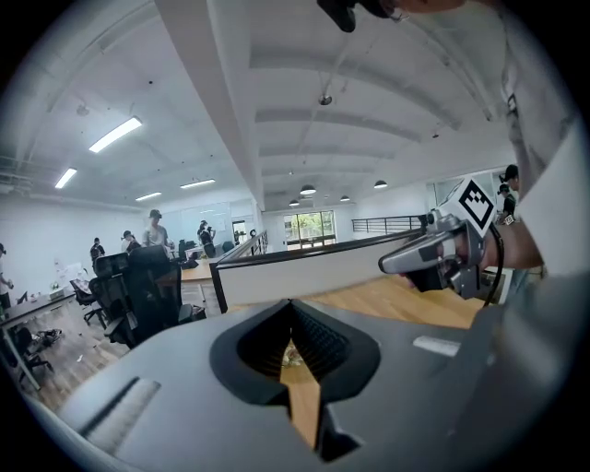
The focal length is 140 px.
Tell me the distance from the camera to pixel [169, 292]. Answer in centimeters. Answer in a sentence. From the viewpoint of this photo, pixel [169, 292] is 87 centimeters away.
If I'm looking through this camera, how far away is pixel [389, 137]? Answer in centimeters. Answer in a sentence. The scene depth at pixel [389, 137] is 369 centimeters.
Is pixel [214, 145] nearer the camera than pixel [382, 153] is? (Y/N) Y
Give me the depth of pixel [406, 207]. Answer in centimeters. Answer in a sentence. The range from the camera to pixel [406, 207] is 521 centimeters.
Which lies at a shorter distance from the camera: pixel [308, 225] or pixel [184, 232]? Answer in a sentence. Weighing pixel [308, 225] against pixel [184, 232] for camera distance, the nearer is pixel [184, 232].
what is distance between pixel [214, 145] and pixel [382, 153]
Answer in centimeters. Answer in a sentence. The direct distance between pixel [214, 145] and pixel [382, 153] works out to 640 centimeters.
